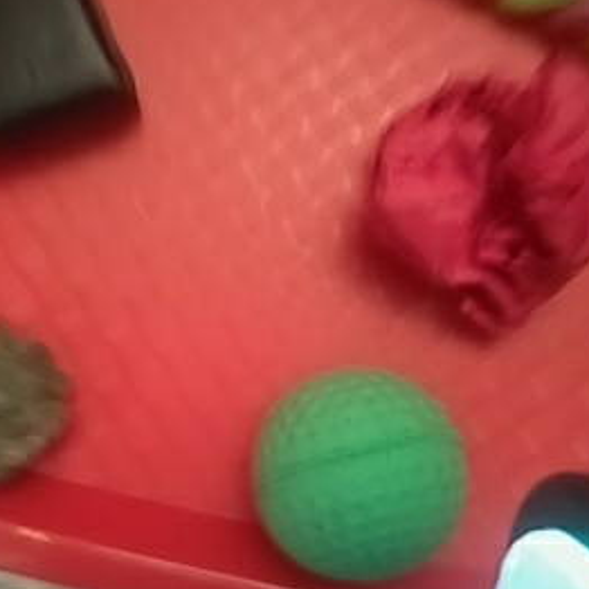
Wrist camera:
depth of the green ball at <360, 473> = 6 in
